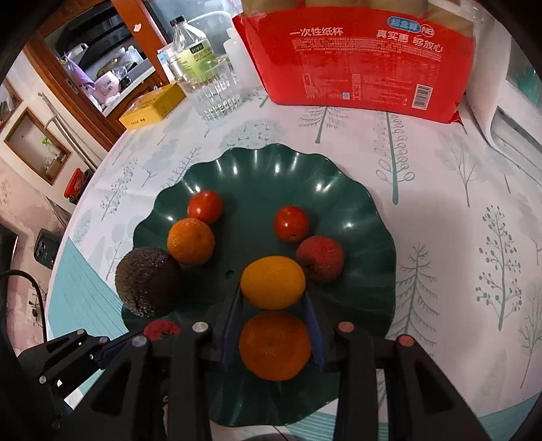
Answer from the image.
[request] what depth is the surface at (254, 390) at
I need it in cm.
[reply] approx. 11.8 cm
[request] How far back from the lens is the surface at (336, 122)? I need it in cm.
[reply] approx. 21.8 cm
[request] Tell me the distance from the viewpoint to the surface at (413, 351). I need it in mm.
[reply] approx. 57 mm
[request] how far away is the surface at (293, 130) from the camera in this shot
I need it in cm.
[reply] approx. 22.8 cm
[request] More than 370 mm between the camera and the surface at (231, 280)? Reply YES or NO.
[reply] NO
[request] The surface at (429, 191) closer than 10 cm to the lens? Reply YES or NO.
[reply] NO
